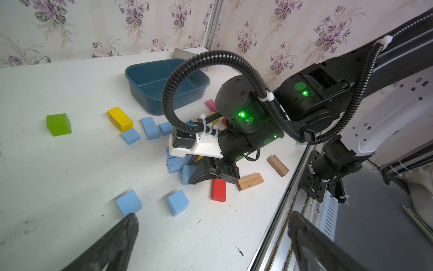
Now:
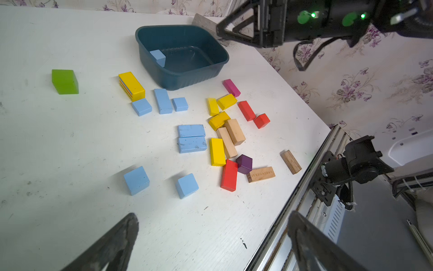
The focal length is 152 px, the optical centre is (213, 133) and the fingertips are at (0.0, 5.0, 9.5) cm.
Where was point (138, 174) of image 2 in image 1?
[130, 197]
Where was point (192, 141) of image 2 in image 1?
[180, 160]
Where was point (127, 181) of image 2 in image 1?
[119, 206]
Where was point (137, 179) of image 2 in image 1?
[129, 203]
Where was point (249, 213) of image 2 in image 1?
[243, 220]
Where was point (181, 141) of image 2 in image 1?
[170, 162]
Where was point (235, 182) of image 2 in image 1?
[225, 192]
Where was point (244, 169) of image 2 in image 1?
[233, 179]
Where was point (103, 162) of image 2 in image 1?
[97, 192]
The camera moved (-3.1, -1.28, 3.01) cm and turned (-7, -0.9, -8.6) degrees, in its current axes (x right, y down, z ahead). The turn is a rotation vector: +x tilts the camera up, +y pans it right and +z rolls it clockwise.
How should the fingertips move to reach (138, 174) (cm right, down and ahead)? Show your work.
In image 1: (130, 197)
Lens distortion: small, but non-square pixels can throw off triangulation
Depth by eye ≈ 24.9 cm
Right of the camera ≈ -12.4 cm
Down from the camera ≈ 6.3 cm
From the fingertips = (right, down, depth) - fingertips = (-12.4, 6.3, 24.9) - (0.0, 5.0, 9.5) = (-12.4, 1.3, 15.4) cm
Between the fingers? no
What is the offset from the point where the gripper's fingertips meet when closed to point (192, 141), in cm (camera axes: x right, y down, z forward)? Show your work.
In image 1: (180, 160)
Lens distortion: small
Without the rotation = (180, 160) rotated by (7, 0.9, 8.6) degrees = (181, 136)
Parallax in x = 181 - 192 = -11 px
Pixels from centre = 181 - 213 = -32 px
Depth = (focal length × move right - pixels from centre × move ahead) / parallax = (152 × (-3.1) - (-32) × 3.01) / (-11) = (-471.2 - (-96.32)) / (-11) = -374.88 / (-11) = 34.1 cm
Right of the camera = (x - centre x) × depth / focal length = (192 - 213) × 34.1 / 152 = -4.7 cm
Down from the camera = (y - centre y) × depth / focal length = (141 - 133) × 34.1 / 152 = 1.8 cm
From the fingertips = (right, down, depth) - fingertips = (-4.7, 1.8, 34.1) - (0.0, 5.0, 9.5) = (-4.7, -3.2, 24.6) cm
Between the fingers? no
